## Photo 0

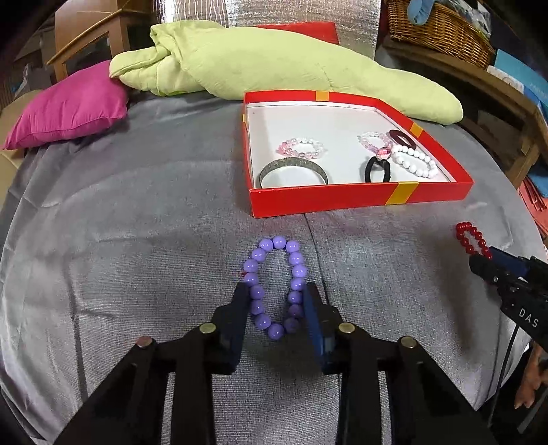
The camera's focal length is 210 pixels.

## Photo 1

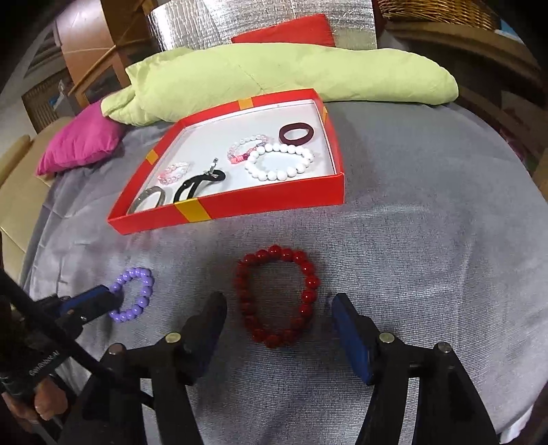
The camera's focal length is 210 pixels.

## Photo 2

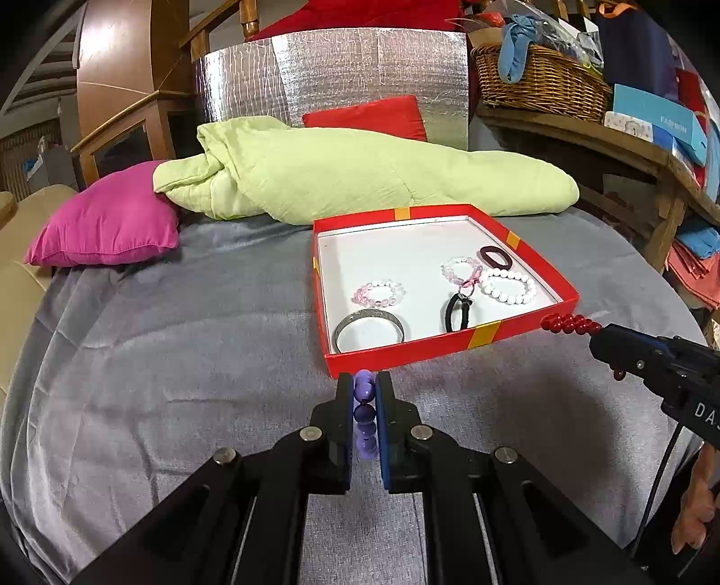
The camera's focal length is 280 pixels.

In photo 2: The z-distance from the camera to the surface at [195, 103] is 67cm.
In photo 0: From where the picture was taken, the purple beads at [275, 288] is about 13cm away.
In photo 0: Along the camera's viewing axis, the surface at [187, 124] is 31cm out.
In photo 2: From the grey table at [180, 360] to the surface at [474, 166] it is 55cm.
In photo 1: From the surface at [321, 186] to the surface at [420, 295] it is 10cm.
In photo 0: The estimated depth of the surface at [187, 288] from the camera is 13cm.
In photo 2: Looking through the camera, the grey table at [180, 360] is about 25cm away.
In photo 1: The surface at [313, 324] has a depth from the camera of 12cm.
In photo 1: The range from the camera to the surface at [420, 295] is 11cm.
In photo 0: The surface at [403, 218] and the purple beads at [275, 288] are 13cm apart.
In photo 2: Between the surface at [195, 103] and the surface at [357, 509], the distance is 120cm.
